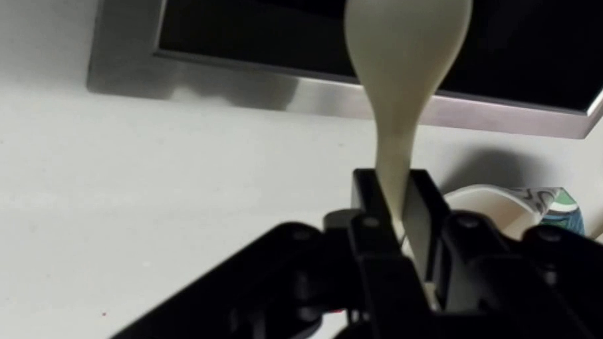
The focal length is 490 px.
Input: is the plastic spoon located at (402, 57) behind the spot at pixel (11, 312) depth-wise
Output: No.
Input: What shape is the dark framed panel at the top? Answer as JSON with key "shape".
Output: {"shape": "rectangle"}
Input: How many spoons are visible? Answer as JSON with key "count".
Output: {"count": 1}
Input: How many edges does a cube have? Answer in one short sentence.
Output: A cube has twelve edges.
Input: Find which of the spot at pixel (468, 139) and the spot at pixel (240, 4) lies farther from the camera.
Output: The spot at pixel (468, 139).
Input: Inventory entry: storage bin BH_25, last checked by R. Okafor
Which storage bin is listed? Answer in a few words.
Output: Bin BH_25
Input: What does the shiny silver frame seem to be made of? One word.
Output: Metal
